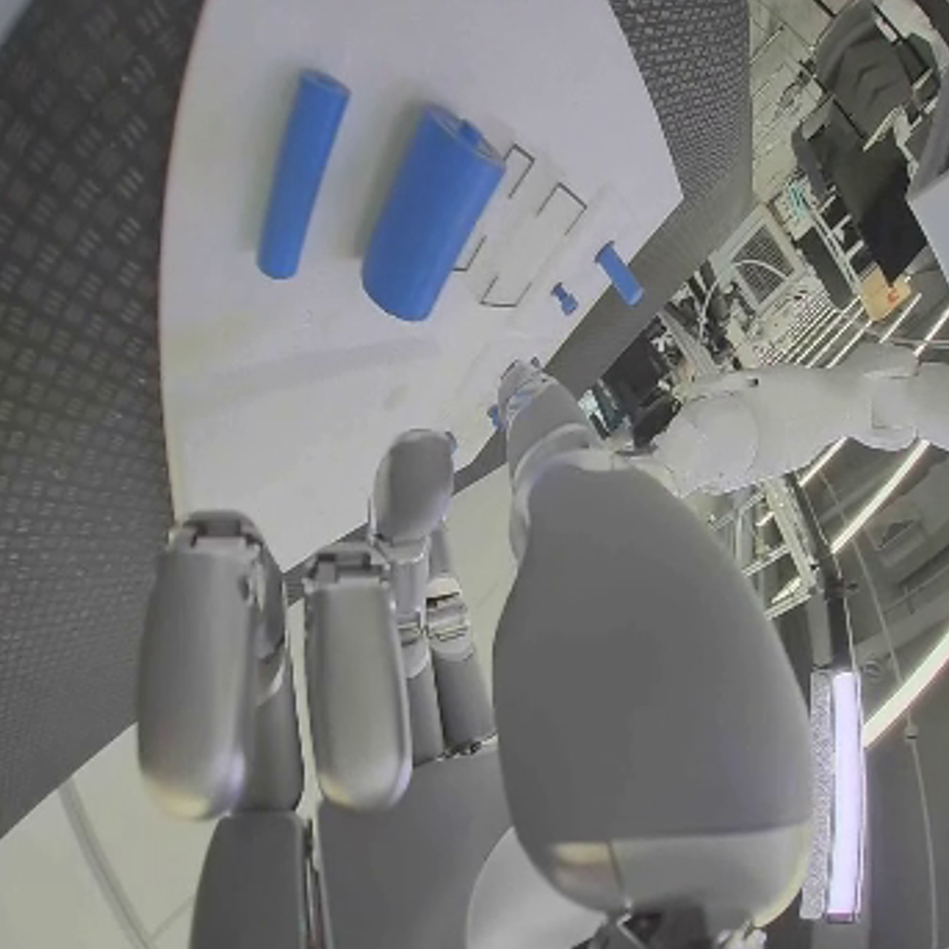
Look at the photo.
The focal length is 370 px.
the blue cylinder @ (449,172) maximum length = 6.3 centimetres
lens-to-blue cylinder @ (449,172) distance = 9.8 centimetres
